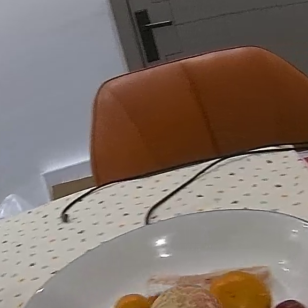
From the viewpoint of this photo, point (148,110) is 0.712 metres away.
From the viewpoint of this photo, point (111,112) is 0.684 metres away.
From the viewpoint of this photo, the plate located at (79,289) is 0.275 metres away.
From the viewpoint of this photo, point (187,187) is 0.496 metres away.
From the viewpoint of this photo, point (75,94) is 1.781 metres away.
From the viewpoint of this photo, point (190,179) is 0.510 metres away.
